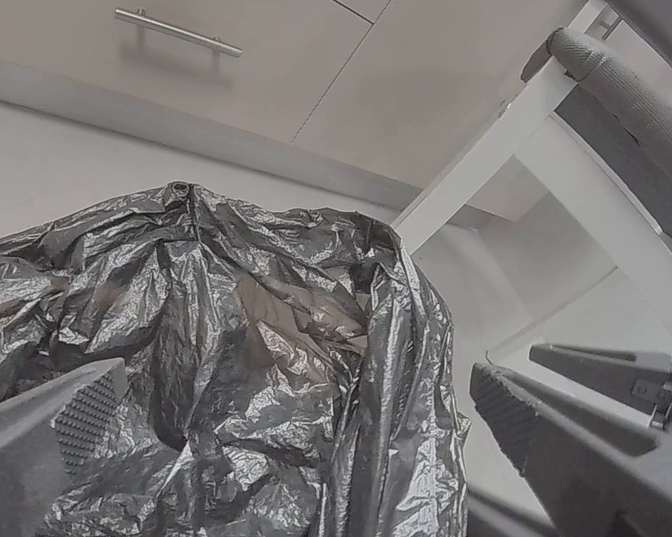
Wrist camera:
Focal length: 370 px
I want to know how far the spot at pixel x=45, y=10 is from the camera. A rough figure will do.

roughly 0.26 meters

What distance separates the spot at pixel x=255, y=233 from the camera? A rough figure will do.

roughly 0.15 meters

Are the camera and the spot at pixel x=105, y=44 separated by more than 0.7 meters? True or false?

false

